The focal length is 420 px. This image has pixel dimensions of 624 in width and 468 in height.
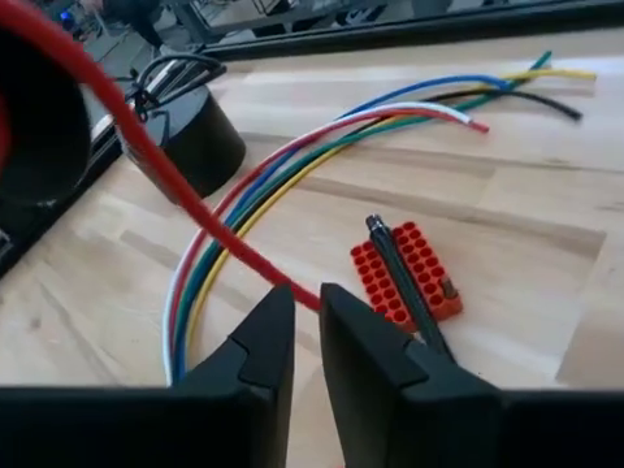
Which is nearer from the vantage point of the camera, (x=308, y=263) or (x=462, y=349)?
(x=462, y=349)

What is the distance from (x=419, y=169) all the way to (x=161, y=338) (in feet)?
0.774

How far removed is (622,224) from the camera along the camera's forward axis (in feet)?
0.780

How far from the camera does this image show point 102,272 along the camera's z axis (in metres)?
0.416

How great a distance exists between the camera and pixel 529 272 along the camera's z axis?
0.241m

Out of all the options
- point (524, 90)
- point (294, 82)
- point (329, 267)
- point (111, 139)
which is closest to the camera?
point (329, 267)

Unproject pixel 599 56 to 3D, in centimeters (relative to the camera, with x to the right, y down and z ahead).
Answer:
(20.4, -12.7, 32.0)

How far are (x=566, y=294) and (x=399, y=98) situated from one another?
226mm

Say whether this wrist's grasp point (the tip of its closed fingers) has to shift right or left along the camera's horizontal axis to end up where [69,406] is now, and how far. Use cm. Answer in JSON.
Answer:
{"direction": "left", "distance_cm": 1.9}

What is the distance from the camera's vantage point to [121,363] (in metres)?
0.322

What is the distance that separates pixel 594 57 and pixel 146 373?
1.312 ft

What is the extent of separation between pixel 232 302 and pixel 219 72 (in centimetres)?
24.6

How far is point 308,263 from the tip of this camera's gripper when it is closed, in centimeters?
19.9

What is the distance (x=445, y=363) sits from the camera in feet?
0.228

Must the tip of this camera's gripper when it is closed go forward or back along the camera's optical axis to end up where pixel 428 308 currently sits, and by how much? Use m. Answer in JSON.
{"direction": "forward", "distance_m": 0.122}

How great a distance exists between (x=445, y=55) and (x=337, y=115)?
0.363ft

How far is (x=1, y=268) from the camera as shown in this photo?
0.503 metres

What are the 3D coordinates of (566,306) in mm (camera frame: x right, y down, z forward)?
(125, 36, 222)

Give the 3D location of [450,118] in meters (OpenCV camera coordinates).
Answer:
(0.105, -0.088, 0.335)

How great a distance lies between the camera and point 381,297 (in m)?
0.252

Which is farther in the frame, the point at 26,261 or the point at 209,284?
the point at 26,261

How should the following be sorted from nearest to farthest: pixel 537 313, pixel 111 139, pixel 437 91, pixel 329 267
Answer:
pixel 537 313
pixel 329 267
pixel 437 91
pixel 111 139

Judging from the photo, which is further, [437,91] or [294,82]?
[294,82]

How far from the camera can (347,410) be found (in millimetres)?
87

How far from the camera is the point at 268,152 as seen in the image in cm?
42.4

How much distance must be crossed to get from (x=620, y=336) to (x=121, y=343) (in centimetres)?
32.7

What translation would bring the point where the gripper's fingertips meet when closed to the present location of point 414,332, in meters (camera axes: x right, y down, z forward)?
(0.056, 0.036, 0.129)
